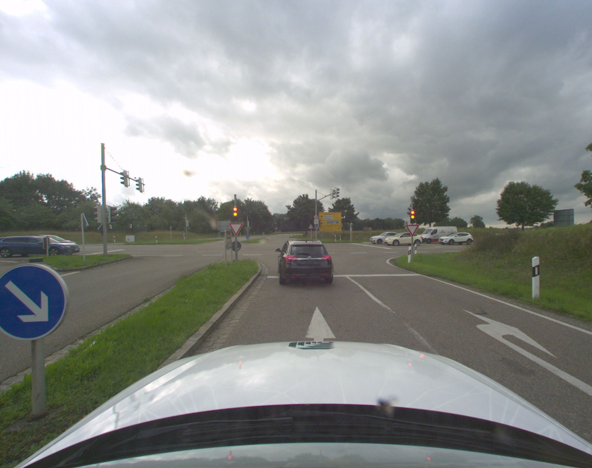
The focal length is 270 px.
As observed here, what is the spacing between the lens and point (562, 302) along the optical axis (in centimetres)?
568

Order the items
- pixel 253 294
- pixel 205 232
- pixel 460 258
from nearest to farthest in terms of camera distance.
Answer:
pixel 253 294
pixel 460 258
pixel 205 232

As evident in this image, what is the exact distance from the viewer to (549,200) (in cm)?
4754

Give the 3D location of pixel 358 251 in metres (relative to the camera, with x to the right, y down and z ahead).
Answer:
(5.58, 1.58, 24.25)

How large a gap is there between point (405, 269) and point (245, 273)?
772cm

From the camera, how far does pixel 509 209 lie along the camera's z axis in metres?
50.6

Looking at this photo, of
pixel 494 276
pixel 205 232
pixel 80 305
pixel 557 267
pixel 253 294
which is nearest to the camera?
pixel 80 305

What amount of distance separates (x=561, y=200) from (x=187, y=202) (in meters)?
86.7

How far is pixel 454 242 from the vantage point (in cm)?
3400

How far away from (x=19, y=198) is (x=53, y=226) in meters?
7.26

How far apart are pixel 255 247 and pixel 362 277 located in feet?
69.5

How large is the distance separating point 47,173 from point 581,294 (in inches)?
3146

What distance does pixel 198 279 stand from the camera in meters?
8.55

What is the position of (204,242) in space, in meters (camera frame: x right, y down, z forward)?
(-13.22, 1.28, 40.40)

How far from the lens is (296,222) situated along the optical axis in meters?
68.6

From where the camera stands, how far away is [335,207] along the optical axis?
57004 mm

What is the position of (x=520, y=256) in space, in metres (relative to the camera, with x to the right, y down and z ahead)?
(9.41, 0.94, 11.05)

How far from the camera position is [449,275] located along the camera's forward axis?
32.9ft

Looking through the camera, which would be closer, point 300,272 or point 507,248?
point 300,272

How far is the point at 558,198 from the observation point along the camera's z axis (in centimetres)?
4698

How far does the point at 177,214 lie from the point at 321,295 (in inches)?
3054

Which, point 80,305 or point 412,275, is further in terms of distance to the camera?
point 412,275

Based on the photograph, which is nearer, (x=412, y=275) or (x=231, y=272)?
(x=231, y=272)
